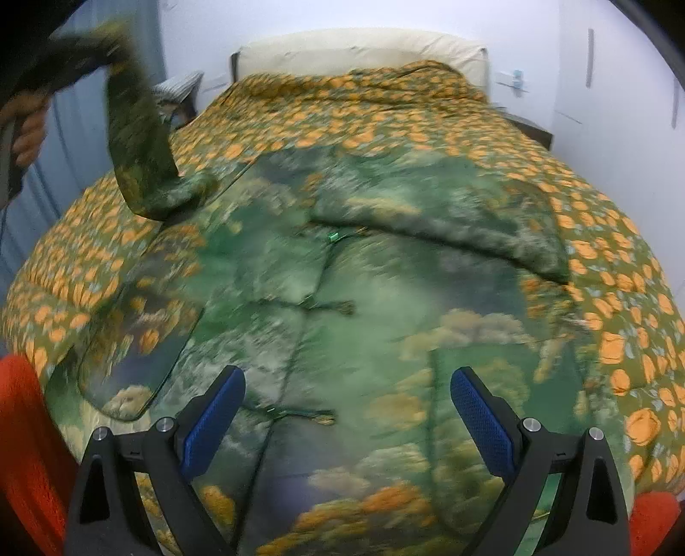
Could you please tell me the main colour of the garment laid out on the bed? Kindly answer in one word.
Green
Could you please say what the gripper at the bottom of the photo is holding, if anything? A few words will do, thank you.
Nothing, its jaws are open
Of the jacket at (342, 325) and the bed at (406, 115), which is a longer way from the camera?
bed
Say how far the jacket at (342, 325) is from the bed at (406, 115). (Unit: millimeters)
874
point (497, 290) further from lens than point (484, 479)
yes
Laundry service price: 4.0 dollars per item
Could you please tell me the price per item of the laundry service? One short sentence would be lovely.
The laundry service costs 4.0 dollars per item.
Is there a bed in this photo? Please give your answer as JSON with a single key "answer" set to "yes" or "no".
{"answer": "yes"}
